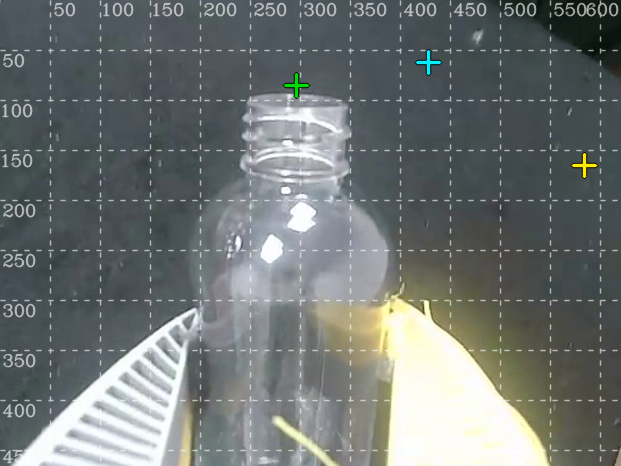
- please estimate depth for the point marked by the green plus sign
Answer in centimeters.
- 29.6 centimetres
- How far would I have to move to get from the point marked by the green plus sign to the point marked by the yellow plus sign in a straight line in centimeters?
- 16.7 centimetres
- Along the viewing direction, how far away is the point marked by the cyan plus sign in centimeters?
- 33.6 centimetres
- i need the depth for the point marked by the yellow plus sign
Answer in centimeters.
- 31.9 centimetres
